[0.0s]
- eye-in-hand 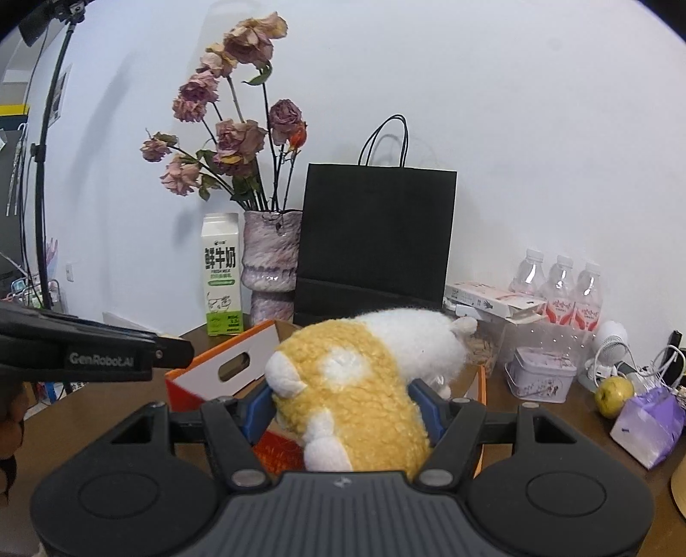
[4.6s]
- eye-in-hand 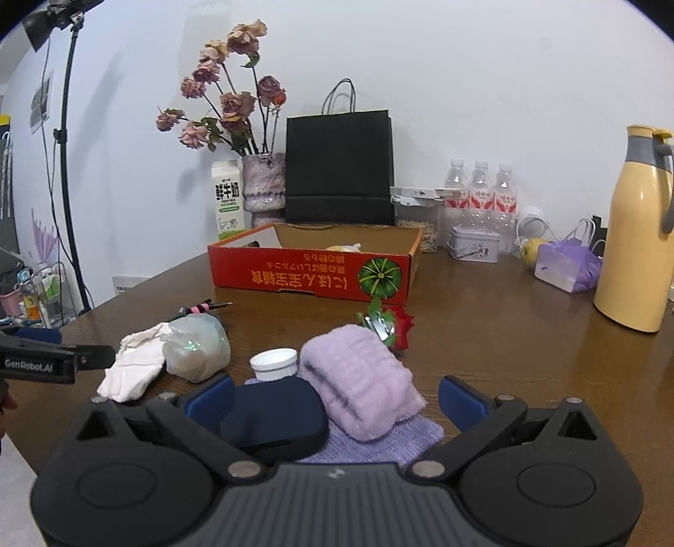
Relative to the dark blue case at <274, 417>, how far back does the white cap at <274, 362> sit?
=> 5.9 cm
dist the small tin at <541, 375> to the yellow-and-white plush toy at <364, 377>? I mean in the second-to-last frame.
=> 43.3 cm
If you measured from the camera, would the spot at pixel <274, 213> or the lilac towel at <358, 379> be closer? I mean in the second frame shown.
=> The lilac towel at <358, 379>
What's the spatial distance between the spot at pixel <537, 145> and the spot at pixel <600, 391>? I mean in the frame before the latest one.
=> 43.9 cm
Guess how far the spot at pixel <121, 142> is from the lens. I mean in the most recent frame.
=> 90.3 cm
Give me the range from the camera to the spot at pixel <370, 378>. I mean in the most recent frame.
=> 20.0 cm
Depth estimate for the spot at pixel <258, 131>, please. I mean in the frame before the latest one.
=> 42.6 cm
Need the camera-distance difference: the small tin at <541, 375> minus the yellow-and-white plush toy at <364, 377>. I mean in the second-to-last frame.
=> 30.1 cm
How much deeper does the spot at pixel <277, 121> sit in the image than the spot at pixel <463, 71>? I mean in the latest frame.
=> 17.6 cm
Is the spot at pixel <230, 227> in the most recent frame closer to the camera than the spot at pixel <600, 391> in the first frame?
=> No
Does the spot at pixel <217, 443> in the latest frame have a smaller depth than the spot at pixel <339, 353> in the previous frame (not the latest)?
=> Yes
